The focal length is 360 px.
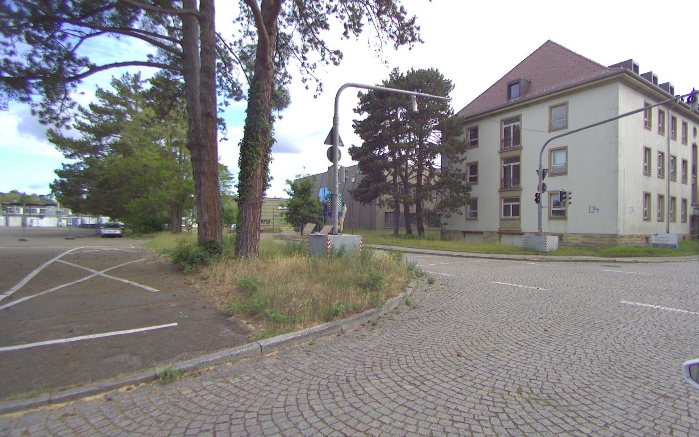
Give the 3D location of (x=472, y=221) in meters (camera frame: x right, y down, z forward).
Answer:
(12.01, 0.08, 35.97)

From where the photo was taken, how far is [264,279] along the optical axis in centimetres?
753

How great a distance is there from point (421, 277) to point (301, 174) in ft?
109

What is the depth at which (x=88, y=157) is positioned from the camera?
36254 millimetres

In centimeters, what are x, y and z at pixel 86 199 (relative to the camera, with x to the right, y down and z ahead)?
(-2814, -216, 3798)

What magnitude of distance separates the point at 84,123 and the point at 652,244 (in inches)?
2124

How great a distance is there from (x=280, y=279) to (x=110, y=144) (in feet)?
150

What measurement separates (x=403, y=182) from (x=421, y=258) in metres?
25.6

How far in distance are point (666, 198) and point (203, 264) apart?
3847 cm

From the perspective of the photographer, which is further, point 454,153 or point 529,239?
point 454,153

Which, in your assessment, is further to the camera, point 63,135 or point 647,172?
point 63,135

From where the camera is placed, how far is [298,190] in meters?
40.5

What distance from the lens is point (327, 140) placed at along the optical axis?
502 inches

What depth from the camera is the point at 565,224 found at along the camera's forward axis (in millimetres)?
28496

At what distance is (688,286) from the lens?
8.98 metres

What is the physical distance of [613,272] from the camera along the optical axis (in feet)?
37.4

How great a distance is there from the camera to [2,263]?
9.88 meters

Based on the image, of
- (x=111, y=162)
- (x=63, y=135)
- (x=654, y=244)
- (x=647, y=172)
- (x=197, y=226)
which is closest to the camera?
(x=197, y=226)

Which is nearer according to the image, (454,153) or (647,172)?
(647,172)

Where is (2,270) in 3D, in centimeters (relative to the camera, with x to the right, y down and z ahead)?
(-863, 116, 886)

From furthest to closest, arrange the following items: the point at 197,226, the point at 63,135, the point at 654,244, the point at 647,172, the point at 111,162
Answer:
the point at 63,135
the point at 111,162
the point at 647,172
the point at 654,244
the point at 197,226

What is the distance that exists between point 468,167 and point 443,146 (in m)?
10.6

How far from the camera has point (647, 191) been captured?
29.2 metres
